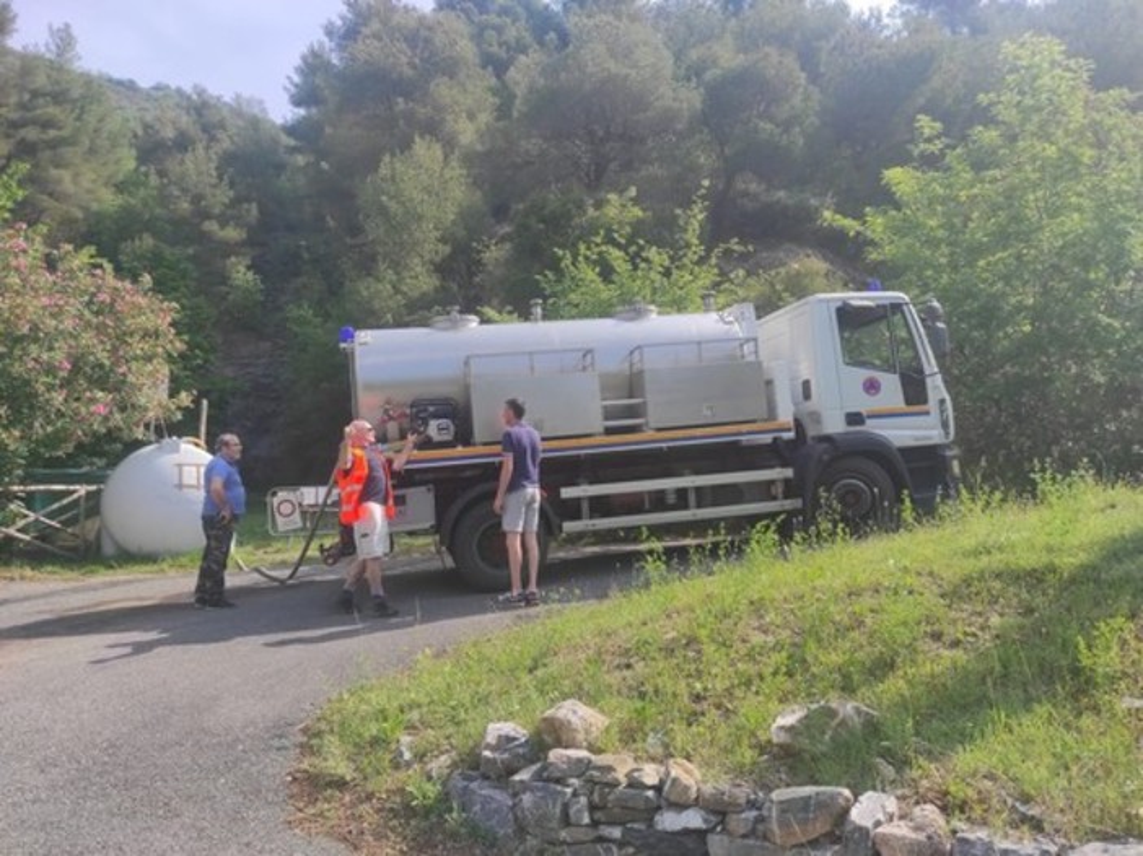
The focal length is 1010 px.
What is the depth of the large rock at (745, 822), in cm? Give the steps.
Endpoints: (723, 823), (762, 823)
Physical size ≈ 16.4 cm
Size in pixels = 762 - 723 = 39 px
Depth = focal length * physical size / size in pixels = 1010 * 16.4 / 39 = 424.7 cm
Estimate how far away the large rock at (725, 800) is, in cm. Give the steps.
Endpoints: (698, 797), (753, 800)
Physical size ≈ 23.6 cm
Size in pixels = sqrt((753 - 698)^2 + (800 - 797)^2) = 55 px
Depth = focal length * physical size / size in pixels = 1010 * 23.6 / 55 = 433.4 cm
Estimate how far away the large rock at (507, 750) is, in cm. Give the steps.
Endpoints: (506, 721), (506, 778)
Physical size ≈ 28.3 cm
Size in pixels = 778 - 721 = 57 px
Depth = focal length * physical size / size in pixels = 1010 * 28.3 / 57 = 501.5 cm
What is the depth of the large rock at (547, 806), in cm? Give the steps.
Endpoints: (516, 807), (567, 807)
Physical size ≈ 23.6 cm
Size in pixels = 567 - 516 = 51 px
Depth = focal length * physical size / size in pixels = 1010 * 23.6 / 51 = 467.4 cm
